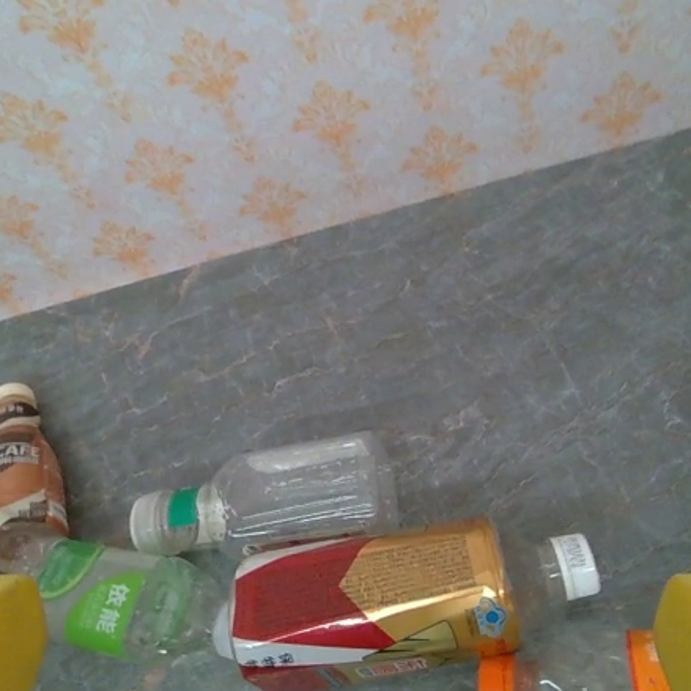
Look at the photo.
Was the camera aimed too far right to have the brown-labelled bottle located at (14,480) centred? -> yes
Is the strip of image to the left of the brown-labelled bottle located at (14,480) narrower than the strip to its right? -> yes
